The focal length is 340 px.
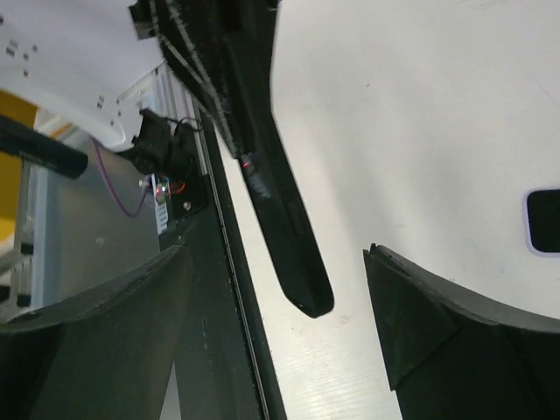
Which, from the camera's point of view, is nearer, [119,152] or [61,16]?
[119,152]

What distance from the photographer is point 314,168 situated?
20.22 inches

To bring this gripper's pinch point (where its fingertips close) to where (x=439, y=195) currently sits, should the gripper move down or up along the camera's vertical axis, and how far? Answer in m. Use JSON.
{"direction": "up", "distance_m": 0.039}

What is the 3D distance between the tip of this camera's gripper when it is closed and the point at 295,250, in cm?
2.2

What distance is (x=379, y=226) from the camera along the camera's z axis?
17.48 inches

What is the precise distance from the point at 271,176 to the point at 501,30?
47.0 cm

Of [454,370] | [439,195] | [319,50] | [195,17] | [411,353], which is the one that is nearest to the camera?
[454,370]

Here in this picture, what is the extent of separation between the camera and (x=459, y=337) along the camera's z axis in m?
0.073

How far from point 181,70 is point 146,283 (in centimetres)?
15.7

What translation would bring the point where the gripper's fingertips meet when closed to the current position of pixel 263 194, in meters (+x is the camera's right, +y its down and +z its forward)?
(-0.008, -0.027, 0.030)

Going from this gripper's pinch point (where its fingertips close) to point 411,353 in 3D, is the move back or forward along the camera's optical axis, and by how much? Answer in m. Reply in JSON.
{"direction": "back", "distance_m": 0.050}

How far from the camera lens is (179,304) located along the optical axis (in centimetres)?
13.4

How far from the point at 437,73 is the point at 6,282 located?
98.4 centimetres

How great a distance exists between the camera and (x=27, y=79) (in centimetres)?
38.9

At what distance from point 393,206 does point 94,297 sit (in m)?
0.407

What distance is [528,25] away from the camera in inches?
17.18

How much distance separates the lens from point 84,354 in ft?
0.226

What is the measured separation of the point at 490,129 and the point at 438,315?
42.4cm

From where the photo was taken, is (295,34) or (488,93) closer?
(488,93)

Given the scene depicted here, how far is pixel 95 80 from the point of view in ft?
2.516

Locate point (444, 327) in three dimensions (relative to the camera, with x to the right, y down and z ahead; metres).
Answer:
(0.039, 0.027, 0.080)

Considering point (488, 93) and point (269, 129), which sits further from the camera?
point (488, 93)

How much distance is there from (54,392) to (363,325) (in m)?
0.394

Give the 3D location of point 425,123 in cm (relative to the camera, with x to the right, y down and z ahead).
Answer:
(19.5, -12.0, 45.8)

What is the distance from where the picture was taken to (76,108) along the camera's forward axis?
43.6 centimetres

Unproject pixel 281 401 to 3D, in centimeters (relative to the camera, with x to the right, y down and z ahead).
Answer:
(0.0, 24.1, 43.3)

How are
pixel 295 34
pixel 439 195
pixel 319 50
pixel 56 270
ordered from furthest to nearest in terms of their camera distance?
pixel 56 270, pixel 295 34, pixel 319 50, pixel 439 195
